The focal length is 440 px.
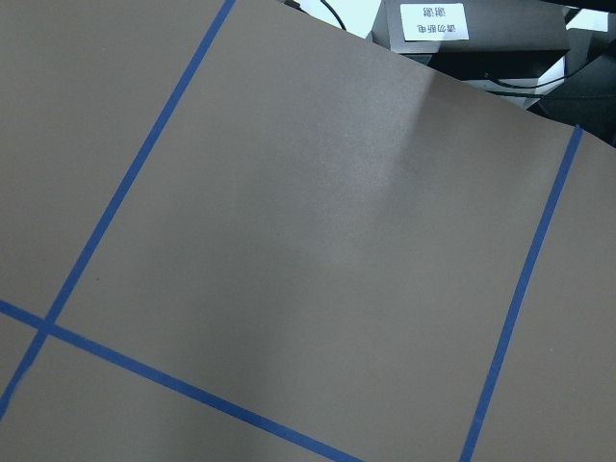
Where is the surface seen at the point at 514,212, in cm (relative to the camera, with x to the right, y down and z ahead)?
(21.2, -1.8, 45.7)

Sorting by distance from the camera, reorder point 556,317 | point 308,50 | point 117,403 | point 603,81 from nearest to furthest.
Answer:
point 117,403
point 556,317
point 308,50
point 603,81

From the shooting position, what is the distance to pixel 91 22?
1.521 ft

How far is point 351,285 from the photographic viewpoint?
0.43m

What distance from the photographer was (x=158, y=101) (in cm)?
45.2

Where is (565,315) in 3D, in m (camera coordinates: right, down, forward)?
(0.256, 0.086, 0.441)

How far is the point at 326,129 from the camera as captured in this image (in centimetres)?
46.0

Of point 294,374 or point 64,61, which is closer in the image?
point 294,374

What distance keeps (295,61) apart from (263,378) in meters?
0.32

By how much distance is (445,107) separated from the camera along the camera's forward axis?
0.47 m

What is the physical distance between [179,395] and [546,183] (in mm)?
421

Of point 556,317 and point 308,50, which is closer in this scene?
point 556,317

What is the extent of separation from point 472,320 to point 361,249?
12.8 centimetres

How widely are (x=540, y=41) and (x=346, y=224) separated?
1.135 ft

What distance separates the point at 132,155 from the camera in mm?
440

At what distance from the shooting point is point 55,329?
0.40 m

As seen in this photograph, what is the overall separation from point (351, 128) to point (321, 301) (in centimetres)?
18.1

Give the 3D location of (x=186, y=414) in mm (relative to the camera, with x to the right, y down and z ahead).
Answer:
(-110, 166, 398)

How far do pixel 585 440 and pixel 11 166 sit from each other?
610 mm

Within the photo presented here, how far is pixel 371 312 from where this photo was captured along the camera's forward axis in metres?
0.43

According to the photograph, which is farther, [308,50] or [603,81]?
[603,81]

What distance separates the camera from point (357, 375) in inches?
16.36

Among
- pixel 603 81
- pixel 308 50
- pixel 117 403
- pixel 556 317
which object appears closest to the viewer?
pixel 117 403
